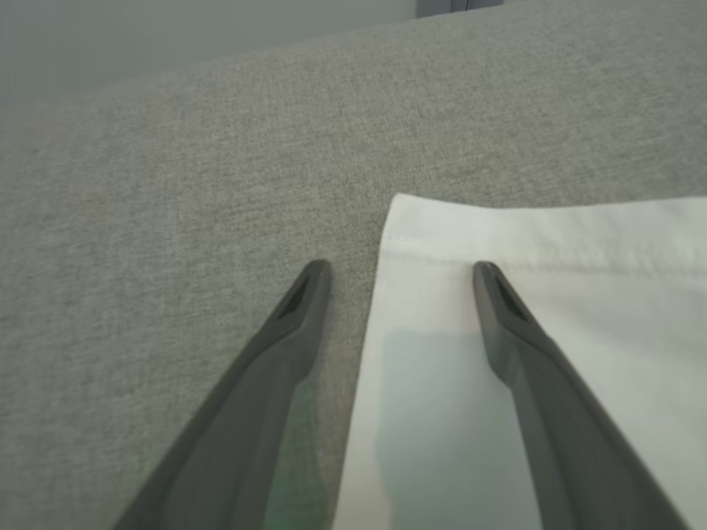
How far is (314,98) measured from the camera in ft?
0.433

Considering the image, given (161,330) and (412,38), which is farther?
(412,38)

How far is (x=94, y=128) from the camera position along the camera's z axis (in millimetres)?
141

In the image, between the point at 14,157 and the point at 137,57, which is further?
the point at 137,57

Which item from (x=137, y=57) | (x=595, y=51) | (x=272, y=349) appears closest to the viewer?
(x=272, y=349)

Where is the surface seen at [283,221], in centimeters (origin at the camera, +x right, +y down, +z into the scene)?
(-2.0, -1.3, 10.8)

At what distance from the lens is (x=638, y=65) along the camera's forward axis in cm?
12.0

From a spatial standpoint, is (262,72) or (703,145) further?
(262,72)

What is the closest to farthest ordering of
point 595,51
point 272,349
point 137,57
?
point 272,349 → point 595,51 → point 137,57

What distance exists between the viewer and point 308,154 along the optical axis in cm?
12.0

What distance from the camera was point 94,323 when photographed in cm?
10.6

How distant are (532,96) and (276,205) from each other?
0.096 m

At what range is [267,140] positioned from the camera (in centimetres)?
12.5

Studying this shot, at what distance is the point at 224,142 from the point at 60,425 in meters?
0.095

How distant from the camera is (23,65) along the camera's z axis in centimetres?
38.2

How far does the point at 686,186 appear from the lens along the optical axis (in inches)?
3.85

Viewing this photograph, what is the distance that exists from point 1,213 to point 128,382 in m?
0.084

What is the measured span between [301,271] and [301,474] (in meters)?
0.050

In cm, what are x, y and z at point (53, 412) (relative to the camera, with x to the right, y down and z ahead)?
(-7.8, 3.9, 9.9)

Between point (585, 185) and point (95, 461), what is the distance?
0.500ft

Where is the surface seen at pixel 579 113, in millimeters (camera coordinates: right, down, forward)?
(77, -52, 113)

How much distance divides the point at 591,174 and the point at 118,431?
5.88 inches

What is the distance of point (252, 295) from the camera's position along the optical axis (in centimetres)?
10.0
